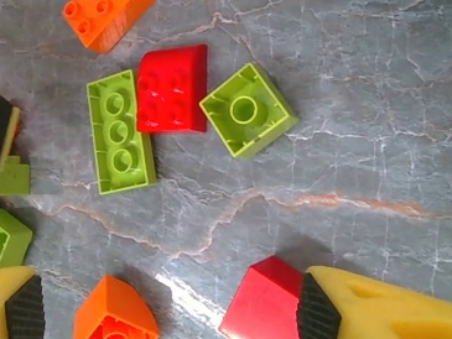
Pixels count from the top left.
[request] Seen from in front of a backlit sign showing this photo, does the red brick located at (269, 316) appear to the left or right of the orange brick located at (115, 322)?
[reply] Right.
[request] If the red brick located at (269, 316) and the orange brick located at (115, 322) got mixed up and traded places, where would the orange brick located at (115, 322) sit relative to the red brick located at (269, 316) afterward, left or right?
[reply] Right.
